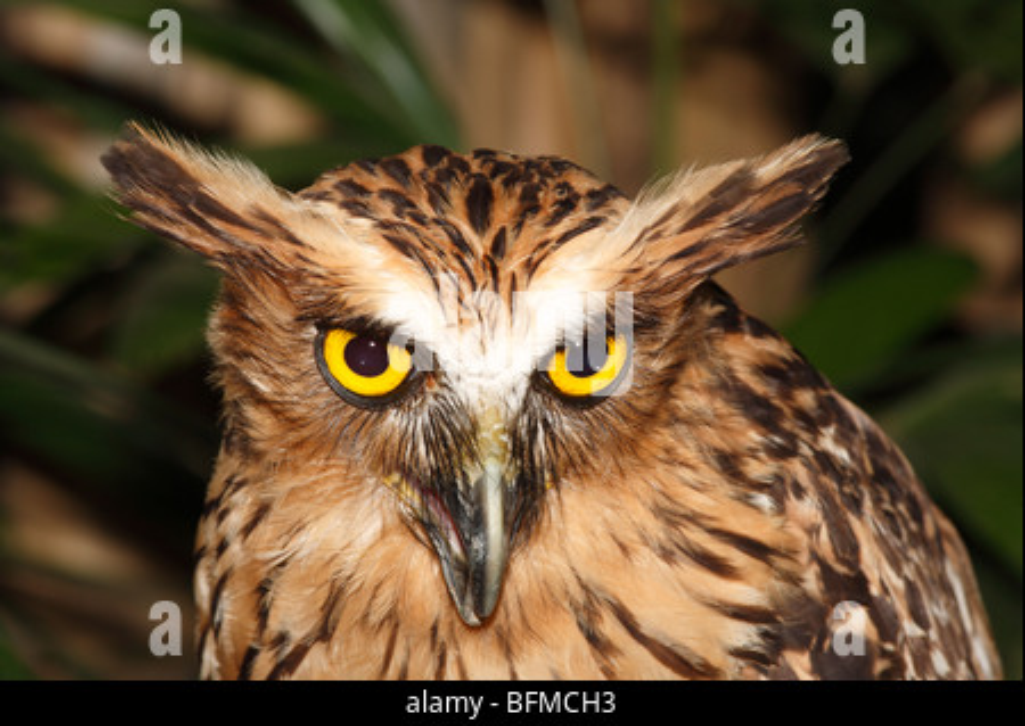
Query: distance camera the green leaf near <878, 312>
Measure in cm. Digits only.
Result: 67.5
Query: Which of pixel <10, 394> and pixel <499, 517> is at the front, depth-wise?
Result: pixel <499, 517>
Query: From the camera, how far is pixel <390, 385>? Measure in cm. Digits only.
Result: 44.7
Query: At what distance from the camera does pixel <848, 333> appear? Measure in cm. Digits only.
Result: 66.6
